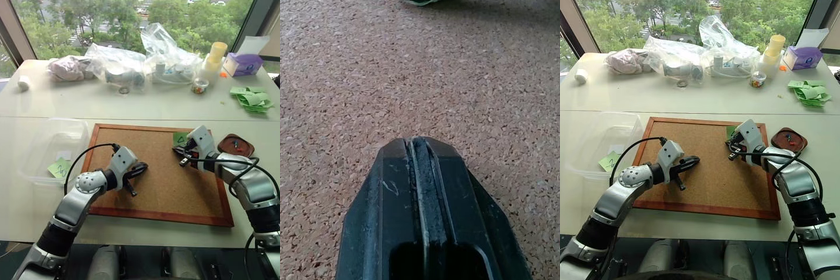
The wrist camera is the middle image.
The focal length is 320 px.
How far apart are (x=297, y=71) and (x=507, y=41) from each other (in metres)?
0.103

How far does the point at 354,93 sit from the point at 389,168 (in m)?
0.054

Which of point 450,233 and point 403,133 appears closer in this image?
point 450,233

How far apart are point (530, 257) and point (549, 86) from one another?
3.09 inches

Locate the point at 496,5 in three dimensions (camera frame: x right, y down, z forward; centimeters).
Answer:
(4.4, -7.8, 18.1)

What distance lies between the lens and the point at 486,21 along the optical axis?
0.557 feet

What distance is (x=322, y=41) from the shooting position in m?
0.145

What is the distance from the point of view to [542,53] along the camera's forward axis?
0.158m

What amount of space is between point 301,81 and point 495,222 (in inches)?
3.85

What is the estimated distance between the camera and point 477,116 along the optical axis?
0.420 ft

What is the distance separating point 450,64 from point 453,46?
1.4 centimetres

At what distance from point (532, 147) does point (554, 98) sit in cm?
3.1

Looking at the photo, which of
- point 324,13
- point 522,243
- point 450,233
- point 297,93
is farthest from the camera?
point 324,13

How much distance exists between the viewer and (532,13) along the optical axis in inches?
7.07

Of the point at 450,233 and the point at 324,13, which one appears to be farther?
the point at 324,13

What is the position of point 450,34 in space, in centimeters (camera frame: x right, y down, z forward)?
(1.5, -5.4, 16.0)

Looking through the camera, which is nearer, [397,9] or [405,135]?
[405,135]

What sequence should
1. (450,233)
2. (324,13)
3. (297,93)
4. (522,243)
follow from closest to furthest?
(450,233) → (522,243) → (297,93) → (324,13)

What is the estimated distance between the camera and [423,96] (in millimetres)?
131

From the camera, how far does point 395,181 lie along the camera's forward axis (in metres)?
0.078

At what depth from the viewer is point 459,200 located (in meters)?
0.070

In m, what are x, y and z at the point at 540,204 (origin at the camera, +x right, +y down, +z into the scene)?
(0.039, 0.021, 0.108)

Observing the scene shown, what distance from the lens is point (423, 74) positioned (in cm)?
13.9
